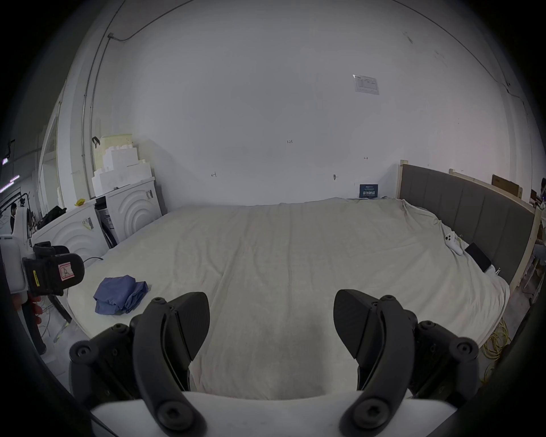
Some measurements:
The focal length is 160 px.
What's the camera's distance to pixel (161, 291) in m? ~0.427 m.
From the viewpoint of this shot, is pixel (166, 272) under 0.37 m away? No.
Of the two, pixel (188, 179) and pixel (360, 166), which one is farther back? Pixel (188, 179).
depth from camera for pixel (322, 333)
(Unit: m) ~0.300 m.
In this picture, how far from the camera is pixel (269, 208) in m? ~1.125 m.
Find the depth of pixel (248, 257). (Unit: m) ~0.599 m.
